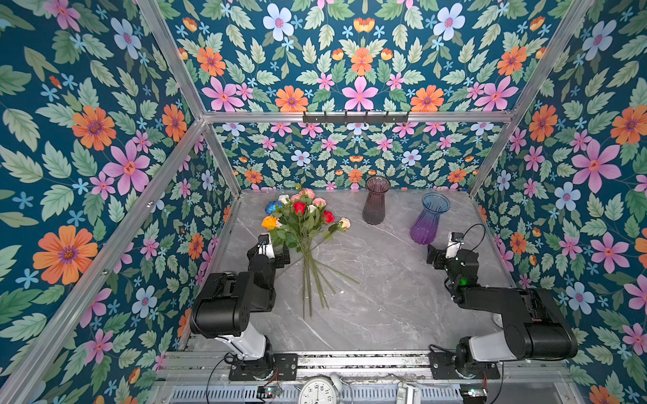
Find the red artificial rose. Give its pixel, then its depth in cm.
(298, 206), 104.4 cm
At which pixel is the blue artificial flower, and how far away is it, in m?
(270, 208), 1.037 m
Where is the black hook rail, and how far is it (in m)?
(387, 118), 0.919 m
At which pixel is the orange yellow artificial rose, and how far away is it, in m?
(270, 222), 1.049 m
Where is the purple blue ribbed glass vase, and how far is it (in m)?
(424, 230), 0.967 m
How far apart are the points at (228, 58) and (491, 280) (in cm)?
121.7
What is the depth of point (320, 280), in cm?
93.1
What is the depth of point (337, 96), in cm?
90.1
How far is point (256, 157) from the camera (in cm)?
110.8
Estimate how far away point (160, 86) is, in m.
0.76
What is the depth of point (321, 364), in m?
0.76
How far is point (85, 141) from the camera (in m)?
0.55
